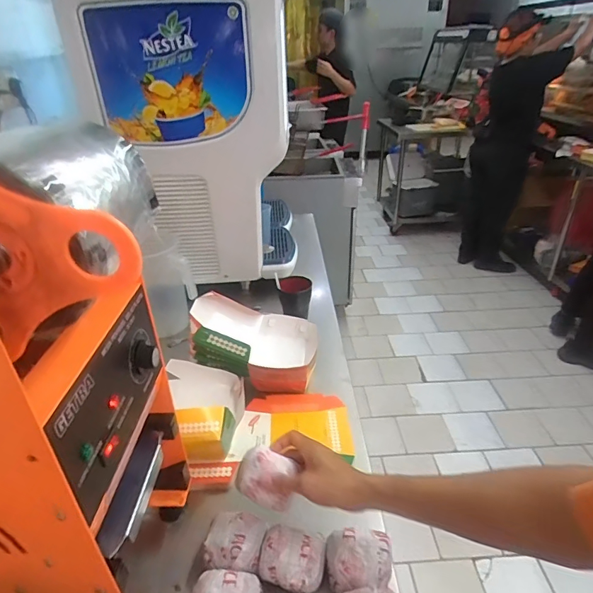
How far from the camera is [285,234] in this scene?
4.381 feet

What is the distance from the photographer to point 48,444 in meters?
0.294

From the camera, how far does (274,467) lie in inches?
21.49

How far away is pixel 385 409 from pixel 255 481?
1.517 m

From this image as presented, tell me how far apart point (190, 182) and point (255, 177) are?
153mm

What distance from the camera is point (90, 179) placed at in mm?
289

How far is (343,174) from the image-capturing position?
2.202 m

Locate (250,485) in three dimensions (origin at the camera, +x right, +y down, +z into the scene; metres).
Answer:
(-0.058, 0.236, 0.542)

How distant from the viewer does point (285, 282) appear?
104.5 cm

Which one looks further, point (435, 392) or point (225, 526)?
point (435, 392)

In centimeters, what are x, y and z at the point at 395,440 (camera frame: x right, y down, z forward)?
(41.0, 59.8, 180.2)

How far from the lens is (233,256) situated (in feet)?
3.663

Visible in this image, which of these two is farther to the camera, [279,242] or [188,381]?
[279,242]

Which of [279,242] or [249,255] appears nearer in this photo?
[249,255]

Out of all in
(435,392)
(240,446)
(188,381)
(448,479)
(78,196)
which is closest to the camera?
(78,196)

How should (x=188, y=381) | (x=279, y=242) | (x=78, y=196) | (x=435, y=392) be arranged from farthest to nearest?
(x=435, y=392)
(x=279, y=242)
(x=188, y=381)
(x=78, y=196)

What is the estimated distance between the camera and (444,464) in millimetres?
1776

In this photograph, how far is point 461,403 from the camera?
2021 millimetres

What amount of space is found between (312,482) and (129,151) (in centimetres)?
40.4

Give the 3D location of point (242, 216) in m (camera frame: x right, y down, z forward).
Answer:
(-0.134, -0.197, 1.072)

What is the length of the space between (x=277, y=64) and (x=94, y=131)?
65.6 cm

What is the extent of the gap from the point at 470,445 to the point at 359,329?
2.991 ft
